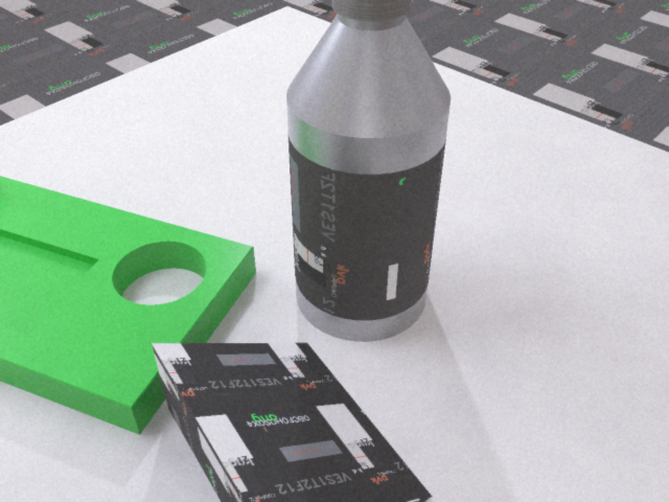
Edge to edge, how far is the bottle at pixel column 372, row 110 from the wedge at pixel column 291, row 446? 10 mm.
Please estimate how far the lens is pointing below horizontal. 41°.
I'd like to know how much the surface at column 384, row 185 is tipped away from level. 90°.
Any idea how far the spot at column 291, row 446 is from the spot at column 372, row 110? 130 mm.
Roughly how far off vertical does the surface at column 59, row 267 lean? 90°.
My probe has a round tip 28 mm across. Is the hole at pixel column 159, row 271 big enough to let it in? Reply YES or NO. YES.
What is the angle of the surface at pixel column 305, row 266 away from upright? 0°.
